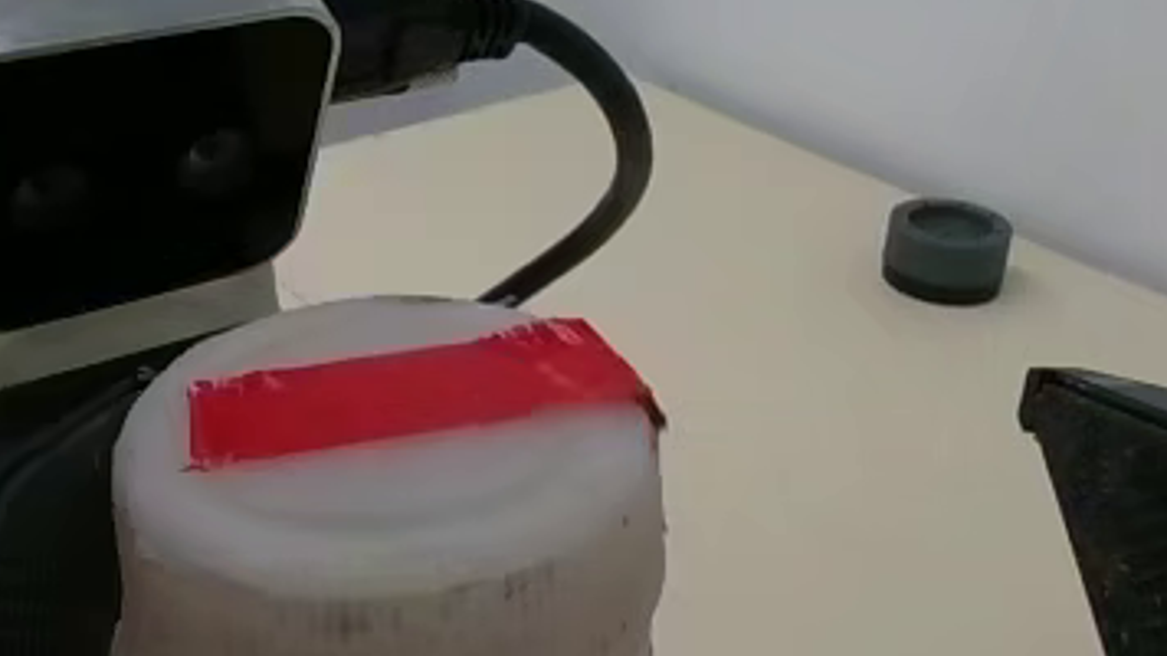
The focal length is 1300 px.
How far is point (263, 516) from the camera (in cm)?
8.2
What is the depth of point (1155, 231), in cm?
64.9
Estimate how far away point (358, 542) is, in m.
0.079
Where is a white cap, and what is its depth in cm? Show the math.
Location: (388, 644)
Opposite edges: (126, 572), (660, 572)
Span in pixels = 660 - 126 = 534 px
Real span ≈ 3.5 cm
Depth = focal length · real span / span in pixels = 1300 · 3.5 / 534 = 8.5 cm
